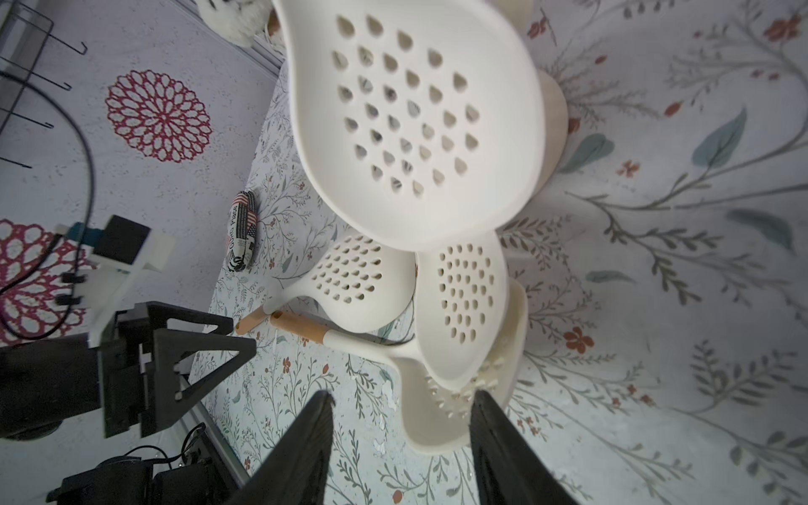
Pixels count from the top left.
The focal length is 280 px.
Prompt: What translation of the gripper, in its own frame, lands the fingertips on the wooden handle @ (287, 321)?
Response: left 14.6 centimetres, down 15.1 centimetres, forward 21.7 centimetres

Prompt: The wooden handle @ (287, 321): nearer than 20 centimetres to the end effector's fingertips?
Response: no

